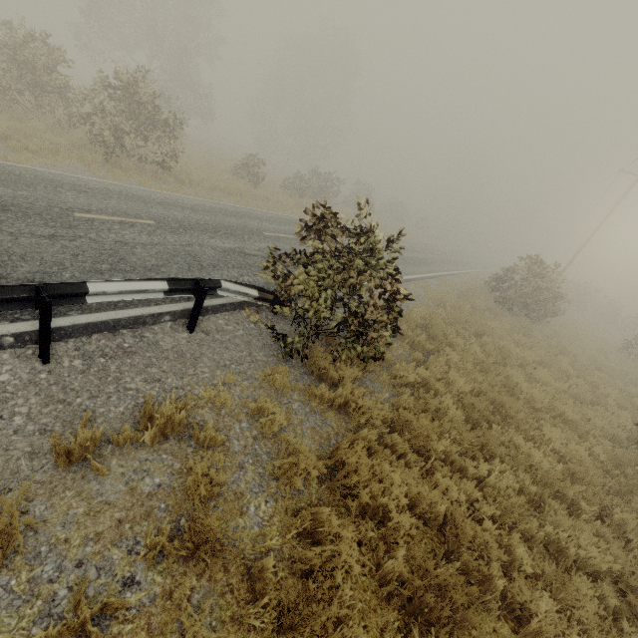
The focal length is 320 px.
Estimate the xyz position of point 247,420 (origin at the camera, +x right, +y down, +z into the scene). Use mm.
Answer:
(-937, 1329, 4191)

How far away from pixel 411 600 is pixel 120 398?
3.74 meters

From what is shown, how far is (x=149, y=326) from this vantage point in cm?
498

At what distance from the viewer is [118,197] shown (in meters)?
8.91

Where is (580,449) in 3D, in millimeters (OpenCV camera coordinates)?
(5511, 2740, 6719)

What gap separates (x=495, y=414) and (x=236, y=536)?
634 centimetres

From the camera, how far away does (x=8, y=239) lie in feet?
16.8

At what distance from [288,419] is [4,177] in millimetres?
8482

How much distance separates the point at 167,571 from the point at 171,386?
6.94 ft

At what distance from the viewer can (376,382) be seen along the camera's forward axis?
631cm

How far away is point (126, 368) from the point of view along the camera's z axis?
414 cm

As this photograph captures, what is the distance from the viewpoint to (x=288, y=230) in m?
13.6

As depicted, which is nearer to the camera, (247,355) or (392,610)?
(392,610)

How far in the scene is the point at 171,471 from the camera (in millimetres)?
3240

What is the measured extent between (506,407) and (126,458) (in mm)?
6957

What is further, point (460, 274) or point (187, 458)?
point (460, 274)

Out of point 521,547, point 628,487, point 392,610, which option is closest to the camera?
point 392,610

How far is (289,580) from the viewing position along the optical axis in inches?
116

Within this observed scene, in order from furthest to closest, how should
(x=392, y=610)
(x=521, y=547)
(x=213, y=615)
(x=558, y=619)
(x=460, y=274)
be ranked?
(x=460, y=274), (x=521, y=547), (x=558, y=619), (x=392, y=610), (x=213, y=615)

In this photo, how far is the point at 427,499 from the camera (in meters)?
4.04

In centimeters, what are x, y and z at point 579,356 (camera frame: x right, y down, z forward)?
(1160, 166, 1420)

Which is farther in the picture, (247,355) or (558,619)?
(247,355)

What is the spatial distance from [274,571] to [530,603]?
112 inches
